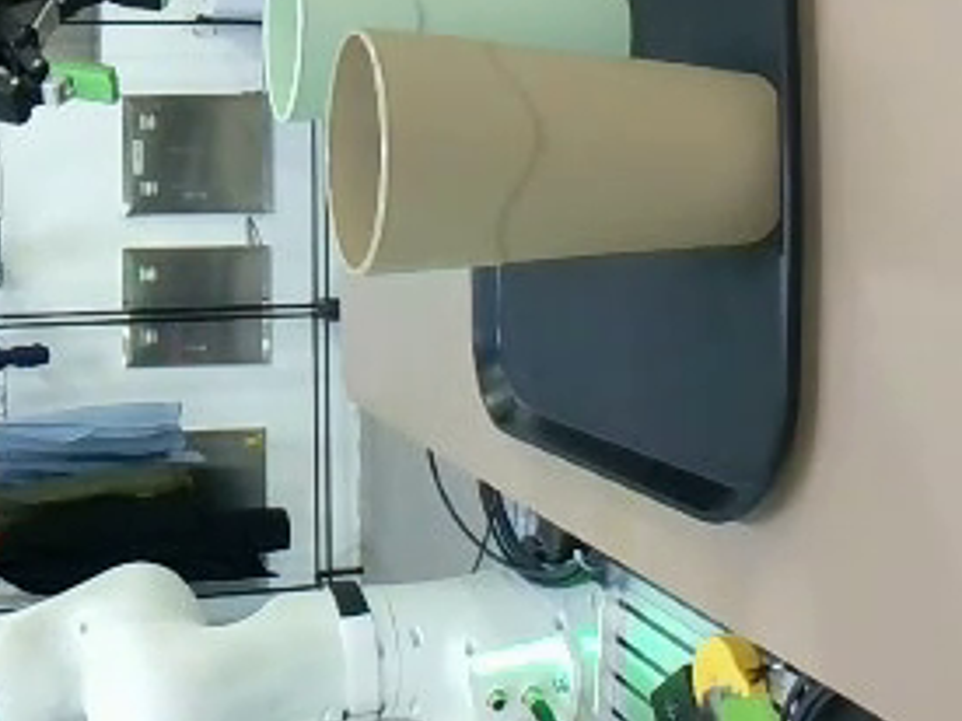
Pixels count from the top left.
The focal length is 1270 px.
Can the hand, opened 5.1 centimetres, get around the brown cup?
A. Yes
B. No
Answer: B
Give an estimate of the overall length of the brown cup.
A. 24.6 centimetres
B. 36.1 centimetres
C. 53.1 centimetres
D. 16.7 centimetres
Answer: D
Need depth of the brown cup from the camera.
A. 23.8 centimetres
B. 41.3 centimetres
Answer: B
